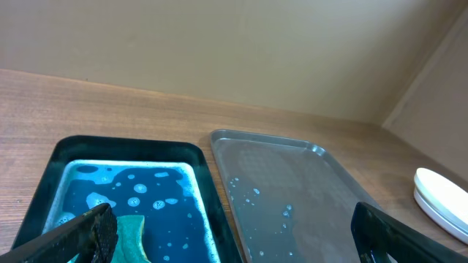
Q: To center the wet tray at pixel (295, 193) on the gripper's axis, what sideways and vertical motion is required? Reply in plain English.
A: It's 10.4cm to the right and 20.3cm down.
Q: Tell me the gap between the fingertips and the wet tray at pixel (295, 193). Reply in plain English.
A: Something like 33.8cm.
